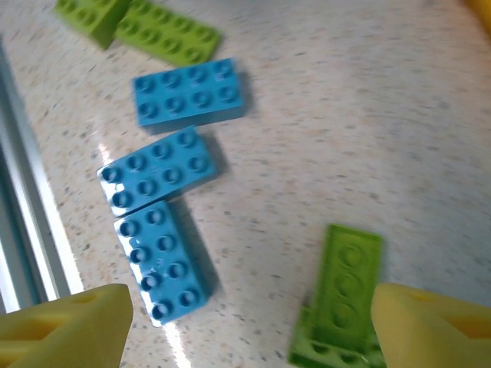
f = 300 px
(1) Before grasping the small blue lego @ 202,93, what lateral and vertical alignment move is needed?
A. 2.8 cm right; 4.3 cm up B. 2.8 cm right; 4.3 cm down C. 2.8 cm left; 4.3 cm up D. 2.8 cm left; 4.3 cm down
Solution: C
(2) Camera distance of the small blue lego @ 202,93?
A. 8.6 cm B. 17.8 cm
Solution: B
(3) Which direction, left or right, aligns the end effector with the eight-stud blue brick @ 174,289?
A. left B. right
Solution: A
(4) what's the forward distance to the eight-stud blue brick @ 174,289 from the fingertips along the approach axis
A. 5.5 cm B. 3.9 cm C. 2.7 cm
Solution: A
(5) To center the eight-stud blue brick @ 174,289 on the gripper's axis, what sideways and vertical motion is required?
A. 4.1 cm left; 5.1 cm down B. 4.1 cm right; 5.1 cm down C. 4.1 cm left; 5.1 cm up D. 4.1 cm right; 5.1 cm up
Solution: A
